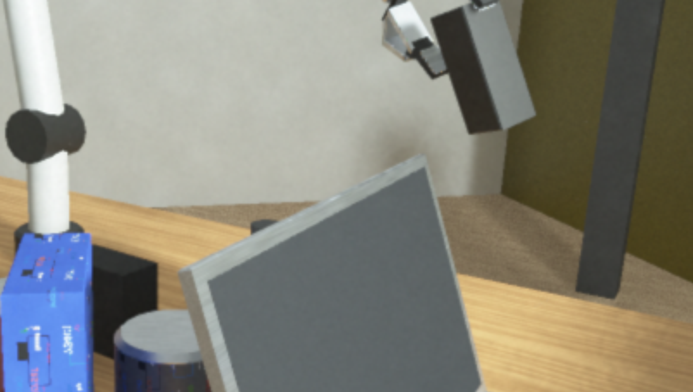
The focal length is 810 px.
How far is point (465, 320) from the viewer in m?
0.65

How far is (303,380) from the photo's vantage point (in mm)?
420

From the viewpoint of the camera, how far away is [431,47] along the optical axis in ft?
2.45

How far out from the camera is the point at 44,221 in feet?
2.93
